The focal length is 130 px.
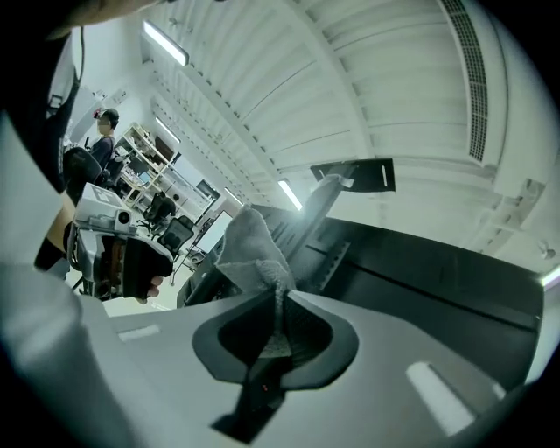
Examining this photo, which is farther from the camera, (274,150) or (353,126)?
(274,150)

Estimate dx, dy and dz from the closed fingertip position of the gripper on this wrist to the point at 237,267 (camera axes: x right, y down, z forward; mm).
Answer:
(-30, -15, 2)

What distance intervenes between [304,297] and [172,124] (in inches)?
230.02

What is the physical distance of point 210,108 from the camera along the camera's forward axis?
72.86 inches

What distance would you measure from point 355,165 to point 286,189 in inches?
68.97

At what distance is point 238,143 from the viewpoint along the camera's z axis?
243.1 centimetres

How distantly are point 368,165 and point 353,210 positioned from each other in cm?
188.5

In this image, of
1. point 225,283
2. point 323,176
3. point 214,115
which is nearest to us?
point 225,283

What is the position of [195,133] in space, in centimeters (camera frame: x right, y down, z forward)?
(-213.5, -226.4, 259.4)

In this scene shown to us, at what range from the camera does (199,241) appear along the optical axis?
2311mm

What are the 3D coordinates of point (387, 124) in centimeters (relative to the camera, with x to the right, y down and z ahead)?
(94.8, -88.3, 81.8)

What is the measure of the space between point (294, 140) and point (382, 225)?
186.4cm

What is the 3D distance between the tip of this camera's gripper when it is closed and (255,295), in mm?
19

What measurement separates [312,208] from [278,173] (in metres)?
2.423

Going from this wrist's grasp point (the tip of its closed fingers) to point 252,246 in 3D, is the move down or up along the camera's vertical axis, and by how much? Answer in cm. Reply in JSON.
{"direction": "up", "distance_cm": 3.3}

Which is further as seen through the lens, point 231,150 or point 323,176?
point 231,150

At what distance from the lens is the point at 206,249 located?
239.5 centimetres

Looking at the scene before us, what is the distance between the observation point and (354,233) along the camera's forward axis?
0.312m

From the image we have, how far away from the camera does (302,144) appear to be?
5.360 ft

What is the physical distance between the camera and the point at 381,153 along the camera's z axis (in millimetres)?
1080

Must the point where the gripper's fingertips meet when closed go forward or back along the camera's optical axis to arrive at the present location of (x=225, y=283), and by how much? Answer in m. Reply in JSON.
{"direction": "forward", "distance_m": 0.181}

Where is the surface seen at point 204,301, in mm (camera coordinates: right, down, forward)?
(-182, 185, 262)

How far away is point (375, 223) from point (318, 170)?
2.007m

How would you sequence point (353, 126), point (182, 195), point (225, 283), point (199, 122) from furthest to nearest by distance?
point (182, 195), point (199, 122), point (353, 126), point (225, 283)

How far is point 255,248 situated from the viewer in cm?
11.3

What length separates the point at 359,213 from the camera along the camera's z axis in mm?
1911

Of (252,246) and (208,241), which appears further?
(208,241)
